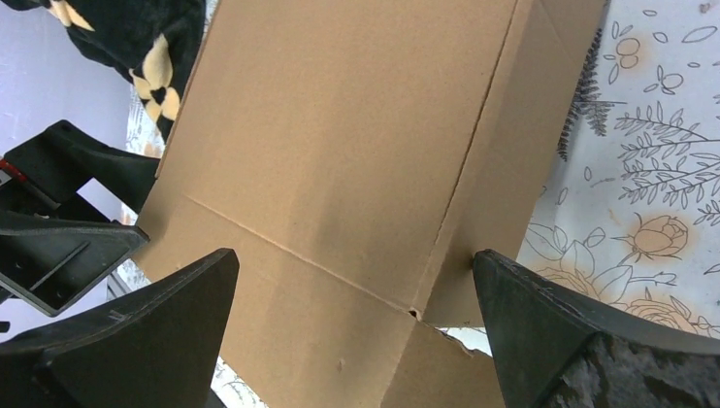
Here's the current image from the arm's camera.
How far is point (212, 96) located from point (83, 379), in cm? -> Roughly 24 cm.
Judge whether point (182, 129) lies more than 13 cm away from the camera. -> Yes
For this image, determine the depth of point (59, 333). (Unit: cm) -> The depth is 7 cm.
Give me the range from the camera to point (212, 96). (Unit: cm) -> About 28 cm.
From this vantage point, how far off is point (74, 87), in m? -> It's roughly 0.69 m from the lens.
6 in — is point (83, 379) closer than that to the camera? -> Yes
